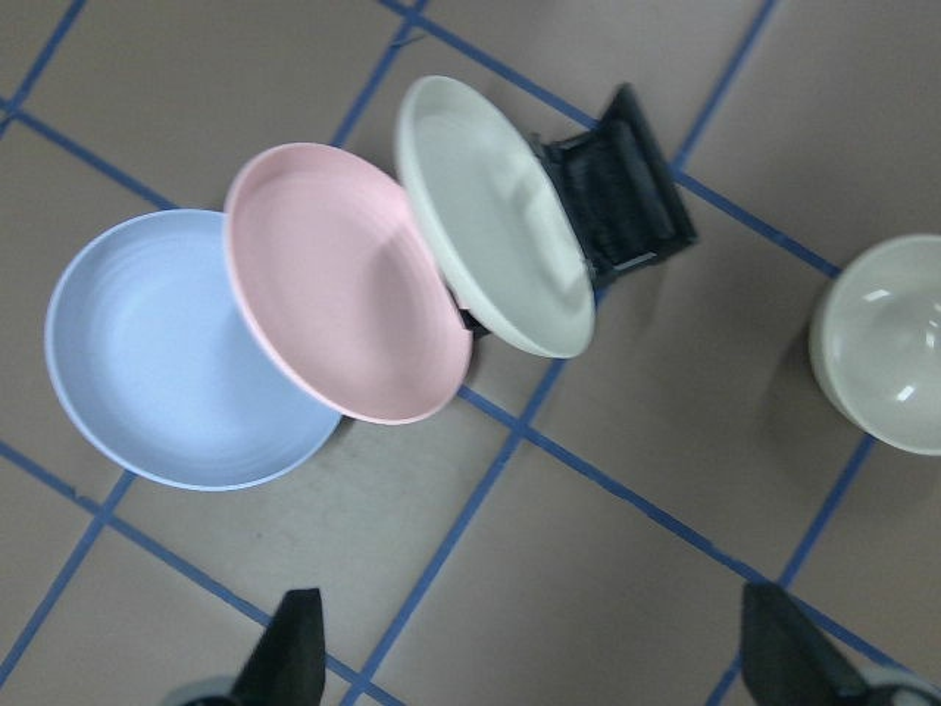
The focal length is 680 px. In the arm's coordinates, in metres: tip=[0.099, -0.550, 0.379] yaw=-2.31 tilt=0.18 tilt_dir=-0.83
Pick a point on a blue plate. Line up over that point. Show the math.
Blue plate: pixel (162, 375)
Going straight down, the gripper lands at: (487, 461)
Error right in the picture ~ -0.243 m
Error up in the picture ~ 0.072 m
Picture right, in the arm's axes = (cos(yaw), sin(yaw)) = (cos(-2.31), sin(-2.31)) = (-0.674, -0.739)
Picture up, in the arm's axes = (-sin(yaw), cos(yaw)) = (0.739, -0.674)
Move = error right * picture right + error up * picture up = -0.243 * (-0.674, -0.739) + 0.072 * (0.739, -0.674) = (0.217, 0.131) m
New position = tip + move = (0.099, -0.550) + (0.217, 0.131) = (0.316, -0.419) m
Length of the move = sqrt(0.217**2 + 0.131**2) = 0.253 m
Already lined up (within 0.02 m)? 0.253 >= 0.02, so no
